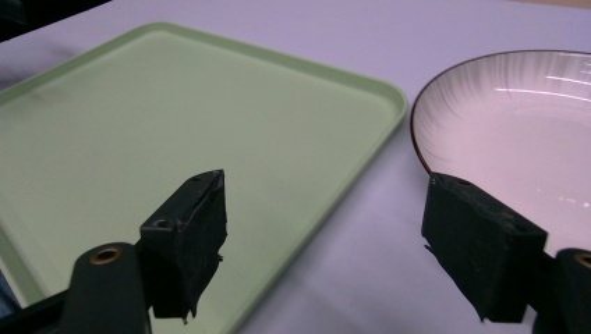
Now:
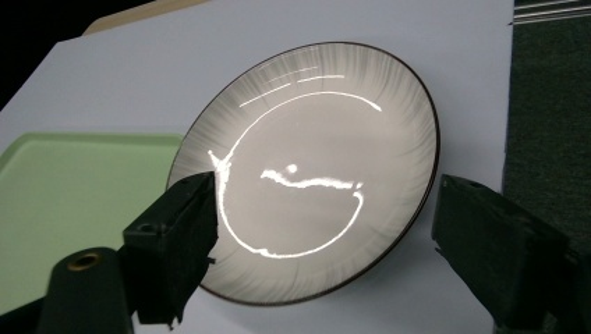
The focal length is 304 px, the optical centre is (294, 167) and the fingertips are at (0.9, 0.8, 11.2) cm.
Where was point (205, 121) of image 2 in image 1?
[447, 80]
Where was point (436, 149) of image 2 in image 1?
out of view
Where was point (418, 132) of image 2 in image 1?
out of view
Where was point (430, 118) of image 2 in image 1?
out of view
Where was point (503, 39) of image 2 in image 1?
out of view
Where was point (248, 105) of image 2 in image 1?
[489, 85]
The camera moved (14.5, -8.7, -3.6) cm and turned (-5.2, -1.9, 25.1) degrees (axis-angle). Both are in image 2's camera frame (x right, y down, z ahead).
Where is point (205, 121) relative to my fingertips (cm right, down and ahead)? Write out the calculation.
Same point in image 1: (447, 80)
Lens distortion: small
Corrected for the turn = (447, 80) rotated by (5.2, 1.9, -25.1) degrees = (405, -15)
Disparity in x = 405 − 205 = 200 px
Pixels from centre = 405 − 294 = 111 px
Depth = (focal length × move right − pixels from centre × move ahead) ÷ disparity = (304 × 14.5 − 111 × (-3.6)) ÷ 200 = (4408 − (-399.6)) ÷ 200 = 4807.6 ÷ 200 = 24.0 cm
Right of the camera = (x − centre x) × depth ÷ focal length = (205 − 294) × 24.0 ÷ 304 = -7.0 cm
Down from the camera = (y − centre y) × depth ÷ focal length = (121 − 167) × 24.0 ÷ 304 = -3.6 cm
From the fingertips = (right, down, depth) − fingertips = (-7.0, -3.6, 24.0) − (0.9, 0.8, 11.2) = (-7.9, -4.4, 12.8) cm
Between the fingers? no
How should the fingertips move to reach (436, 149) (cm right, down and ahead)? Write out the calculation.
Same point in image 1: out of view, so can't triangulate
Depth ≈ 14.5 cm
Right of the camera = (x − centre x) × depth ÷ focal length = (436 − 294) × 14.5 ÷ 304 = 6.8 cm
Down from the camera = (y − centre y) × depth ÷ focal length = (149 − 167) × 14.5 ÷ 304 = -0.9 cm
From the fingertips = (right, down, depth) − fingertips = (6.8, -0.9, 14.5) − (0.9, 0.8, 11.2) = (5.9, -1.7, 3.3) cm
Between the fingers? no
